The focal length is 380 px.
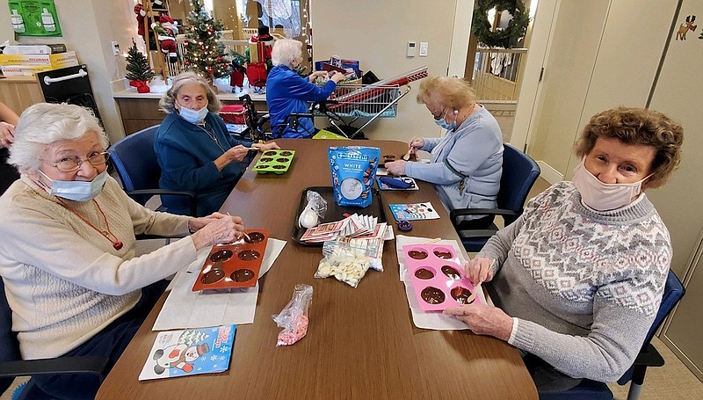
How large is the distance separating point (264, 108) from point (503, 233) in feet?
10.2

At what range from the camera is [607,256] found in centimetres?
100

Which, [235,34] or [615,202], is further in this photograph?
[235,34]

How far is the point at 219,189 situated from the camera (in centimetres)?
214

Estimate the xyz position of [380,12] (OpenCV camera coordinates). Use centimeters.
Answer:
(28, -178, 362)

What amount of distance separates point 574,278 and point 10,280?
1539 millimetres

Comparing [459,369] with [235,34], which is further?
[235,34]

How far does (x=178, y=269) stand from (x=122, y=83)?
3.67 m

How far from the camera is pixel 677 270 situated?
1937mm

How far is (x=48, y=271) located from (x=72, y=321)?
0.58 feet

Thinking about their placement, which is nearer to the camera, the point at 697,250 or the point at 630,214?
the point at 630,214

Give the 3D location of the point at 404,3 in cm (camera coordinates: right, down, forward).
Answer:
(50, -185, 359)

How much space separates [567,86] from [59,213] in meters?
4.07

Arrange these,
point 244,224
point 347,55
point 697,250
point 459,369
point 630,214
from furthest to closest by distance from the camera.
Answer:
point 347,55 → point 697,250 → point 244,224 → point 630,214 → point 459,369

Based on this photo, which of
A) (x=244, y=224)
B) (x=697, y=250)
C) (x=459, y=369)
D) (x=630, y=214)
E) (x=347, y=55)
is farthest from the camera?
(x=347, y=55)

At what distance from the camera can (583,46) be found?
346cm

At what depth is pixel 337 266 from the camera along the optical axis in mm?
1159

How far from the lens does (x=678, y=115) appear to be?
6.82 ft

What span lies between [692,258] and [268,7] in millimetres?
4245

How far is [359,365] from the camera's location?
84 centimetres

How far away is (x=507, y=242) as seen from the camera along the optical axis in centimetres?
136

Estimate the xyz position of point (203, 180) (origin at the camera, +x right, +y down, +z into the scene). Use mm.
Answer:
(-763, -100, 1962)

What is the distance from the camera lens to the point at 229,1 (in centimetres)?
424
